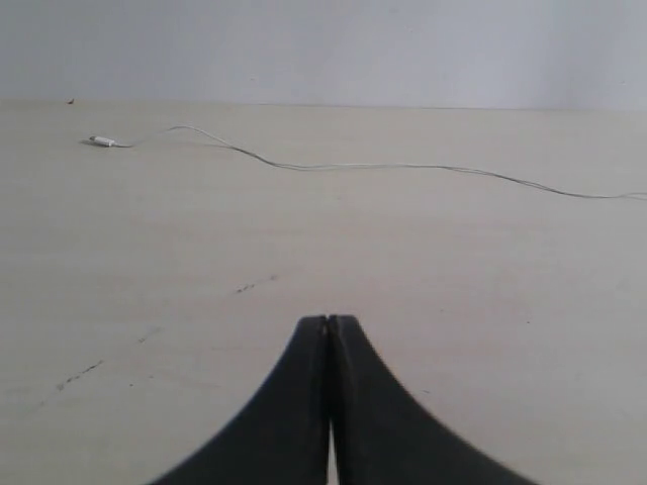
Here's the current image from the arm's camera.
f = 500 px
So how far away from us is the point at (337,348) in this picture?
9.8 centimeters.
How far off is the point at (547,20) from whoever took this picture?
63.6 centimeters.
Estimate depth: the point at (217,87).
65.7 centimeters.
Given the point at (322,395) and the point at (122,159), return the one closer to the camera.
The point at (322,395).
